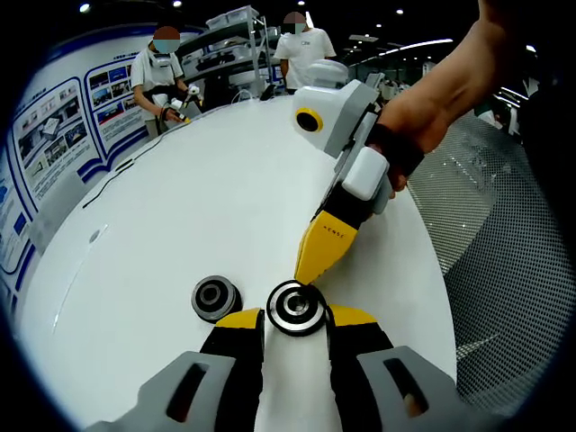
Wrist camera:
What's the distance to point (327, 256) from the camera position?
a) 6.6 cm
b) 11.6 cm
b
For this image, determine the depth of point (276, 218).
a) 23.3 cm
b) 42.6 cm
a
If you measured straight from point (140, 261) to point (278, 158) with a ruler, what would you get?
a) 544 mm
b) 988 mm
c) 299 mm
c
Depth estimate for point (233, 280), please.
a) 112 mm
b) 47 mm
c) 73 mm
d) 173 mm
d
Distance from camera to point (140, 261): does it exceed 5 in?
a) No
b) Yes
b
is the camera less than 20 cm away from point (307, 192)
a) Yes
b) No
b
